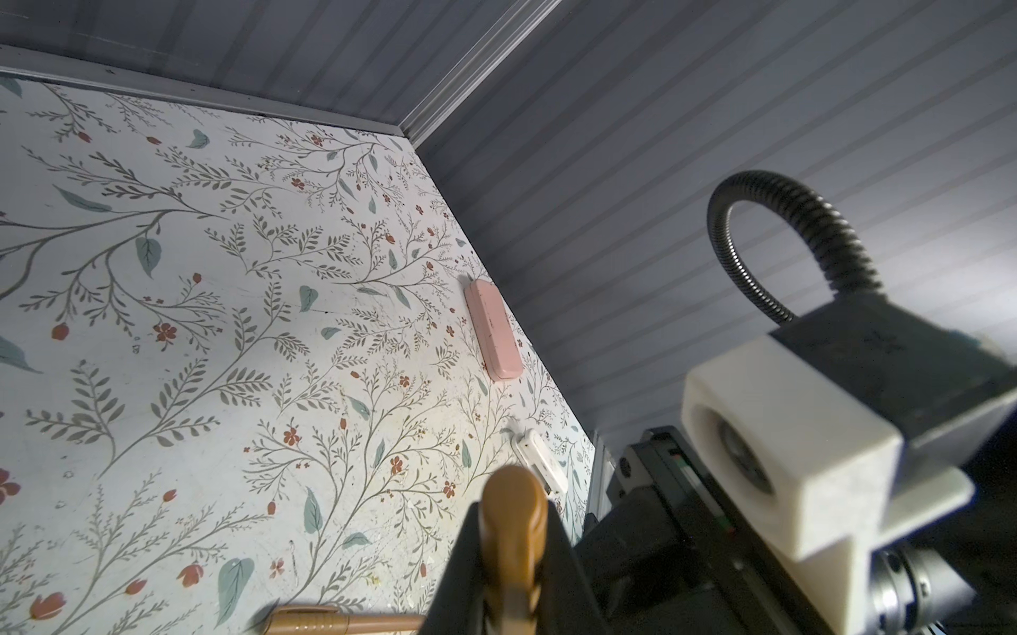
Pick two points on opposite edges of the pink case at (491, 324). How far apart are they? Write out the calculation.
Physical span ≈ 16.3 cm
Edges: (478, 279), (508, 379)
Apparent span = √((508 - 478)² + (379 - 279)²) = 104 px
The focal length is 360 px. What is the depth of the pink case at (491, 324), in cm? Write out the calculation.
Depth = focal length × physical span / apparent span = 360 × 16.3 / 104 = 56.4 cm
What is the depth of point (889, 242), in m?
0.547
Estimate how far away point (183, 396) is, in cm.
24.8
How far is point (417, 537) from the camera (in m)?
0.344
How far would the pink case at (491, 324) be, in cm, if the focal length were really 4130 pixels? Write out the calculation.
Depth = focal length × physical span / apparent span = 4130 × 16.3 / 104 = 647.3 cm
